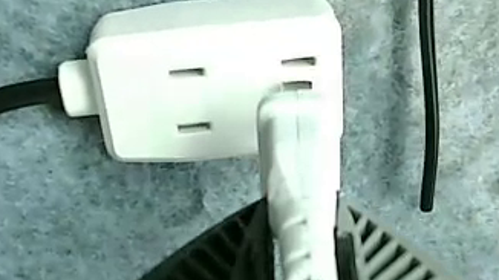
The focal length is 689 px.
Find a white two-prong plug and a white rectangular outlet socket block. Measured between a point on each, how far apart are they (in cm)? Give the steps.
White two-prong plug: pixel (294, 159), depth ≈ 11.7 cm
White rectangular outlet socket block: pixel (191, 83), depth ≈ 13.6 cm
Gap in the image plane ≈ 2.5 cm
Depth gap = 13.6 - 11.7 = 1.9 cm
Distance = sqrt(gap in the image plane^2 + depth gap^2) = sqrt(2.5^2 + 1.9^2) = 3.1 cm
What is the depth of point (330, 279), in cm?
11.0
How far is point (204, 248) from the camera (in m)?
0.113
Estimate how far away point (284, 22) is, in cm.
13.4
